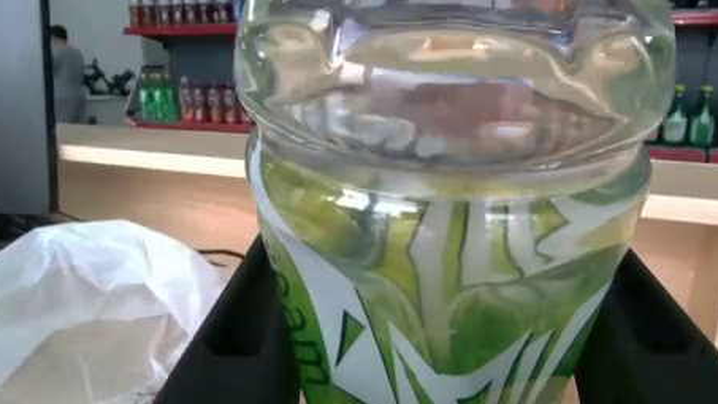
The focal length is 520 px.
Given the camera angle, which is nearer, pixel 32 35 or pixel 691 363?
pixel 691 363

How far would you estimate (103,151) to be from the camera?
59.6cm

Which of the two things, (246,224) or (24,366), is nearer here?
(24,366)

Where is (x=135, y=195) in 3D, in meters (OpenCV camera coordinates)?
(-0.308, -0.008, 0.737)

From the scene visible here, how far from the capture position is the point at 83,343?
0.49 metres

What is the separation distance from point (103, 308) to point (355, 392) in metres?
0.48

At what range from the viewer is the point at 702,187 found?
0.36 meters

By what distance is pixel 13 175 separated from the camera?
25.07 inches

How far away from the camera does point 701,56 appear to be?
143.8 cm

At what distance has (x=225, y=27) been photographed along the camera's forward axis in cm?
159.7

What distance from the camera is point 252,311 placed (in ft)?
0.30

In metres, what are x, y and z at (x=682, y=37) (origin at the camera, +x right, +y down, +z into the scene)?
(0.940, -0.480, 1.446)

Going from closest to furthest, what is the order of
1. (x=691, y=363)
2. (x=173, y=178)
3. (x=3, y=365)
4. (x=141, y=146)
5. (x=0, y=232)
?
(x=691, y=363)
(x=3, y=365)
(x=141, y=146)
(x=173, y=178)
(x=0, y=232)

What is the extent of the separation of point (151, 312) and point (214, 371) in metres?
0.47

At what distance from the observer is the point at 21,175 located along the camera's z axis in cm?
63.4

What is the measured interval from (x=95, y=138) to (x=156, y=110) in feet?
3.78

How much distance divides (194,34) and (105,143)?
1203 millimetres

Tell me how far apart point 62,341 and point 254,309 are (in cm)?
47.8

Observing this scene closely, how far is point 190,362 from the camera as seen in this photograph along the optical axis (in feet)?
0.26

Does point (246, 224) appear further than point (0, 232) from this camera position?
No

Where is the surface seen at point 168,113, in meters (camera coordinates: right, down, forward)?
(-0.620, -0.290, 1.743)

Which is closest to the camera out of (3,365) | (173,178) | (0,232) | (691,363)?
(691,363)

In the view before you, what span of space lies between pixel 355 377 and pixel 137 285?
443mm
